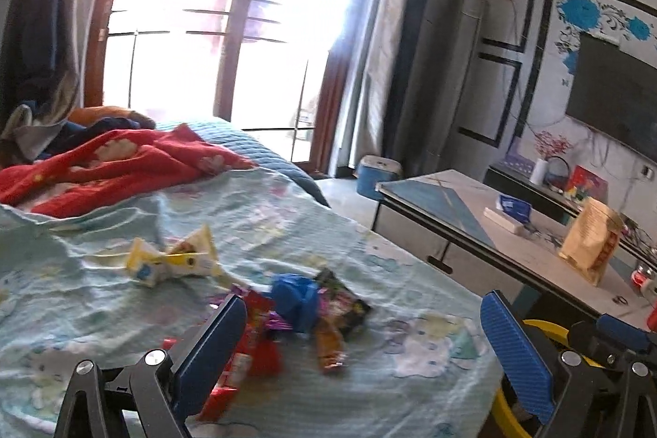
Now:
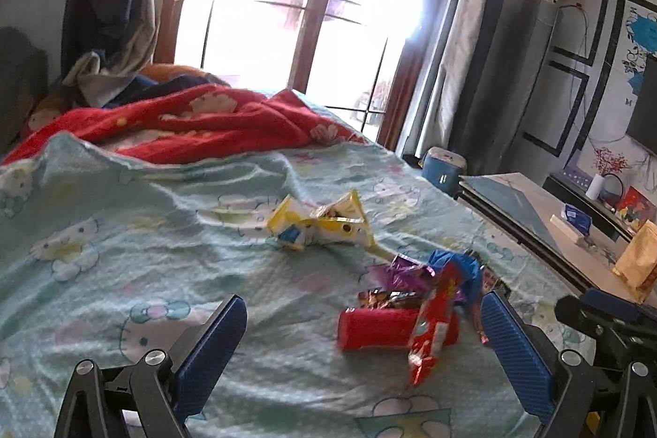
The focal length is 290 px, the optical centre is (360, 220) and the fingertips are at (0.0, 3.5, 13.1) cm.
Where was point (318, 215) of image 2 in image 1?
[170, 252]
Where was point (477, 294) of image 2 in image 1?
[312, 319]
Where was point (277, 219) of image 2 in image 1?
[134, 260]
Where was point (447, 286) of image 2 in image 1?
[254, 316]
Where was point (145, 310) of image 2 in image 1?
[41, 343]
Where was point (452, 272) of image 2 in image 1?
[274, 300]
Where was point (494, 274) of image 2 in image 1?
[350, 293]
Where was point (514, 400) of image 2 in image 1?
[357, 434]
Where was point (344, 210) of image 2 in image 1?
[196, 243]
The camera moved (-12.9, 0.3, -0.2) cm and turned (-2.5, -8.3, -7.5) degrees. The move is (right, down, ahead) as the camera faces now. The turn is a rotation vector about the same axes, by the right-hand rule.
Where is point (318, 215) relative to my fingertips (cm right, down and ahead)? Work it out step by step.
Match in image 1: (170, 252)
Lens distortion: too large to triangulate
Depth by eye ≈ 29.7 cm
Right of the camera = (x − centre x) × depth / focal length = (318 − 360) × 29.7 / 290 = -4.3 cm
Down from the camera = (y − centre y) × depth / focal length = (215 − 220) × 29.7 / 290 = -0.5 cm
From the fingertips = (right, down, depth) − fingertips = (-4.3, -0.5, 29.7) − (0.0, 3.5, 13.1) = (-4.3, -4.0, 16.6) cm
If I closed now, would that point be between the fingertips? no
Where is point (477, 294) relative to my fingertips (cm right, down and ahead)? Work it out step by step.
Match in image 1: (312, 319)
Lens distortion: too large to triangulate
Depth by eye ≈ 25.7 cm
Right of the camera ≈ 11.3 cm
Down from the camera ≈ 7.2 cm
From the fingertips = (right, down, depth) − fingertips = (11.3, 7.2, 25.7) − (0.0, 3.5, 13.1) = (11.3, 3.7, 12.6) cm
If I closed now, would that point be between the fingertips? no
